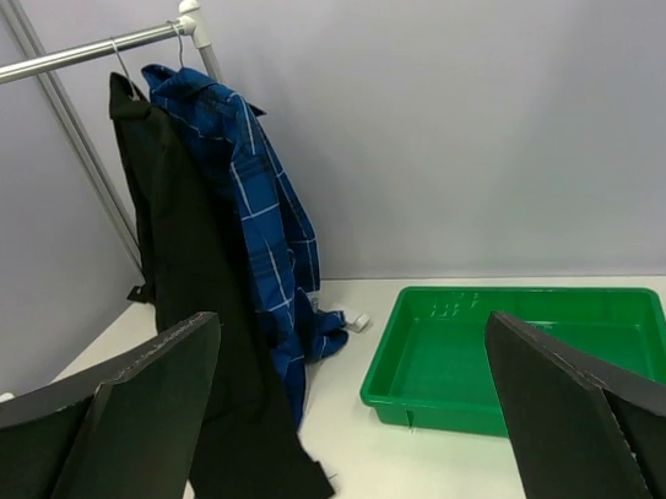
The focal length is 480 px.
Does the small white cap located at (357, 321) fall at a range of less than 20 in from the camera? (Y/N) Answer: N
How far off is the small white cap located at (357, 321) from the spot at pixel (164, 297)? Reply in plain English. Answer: Approximately 13.8 in.
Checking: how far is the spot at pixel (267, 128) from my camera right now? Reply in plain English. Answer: Maybe 34.8 in.
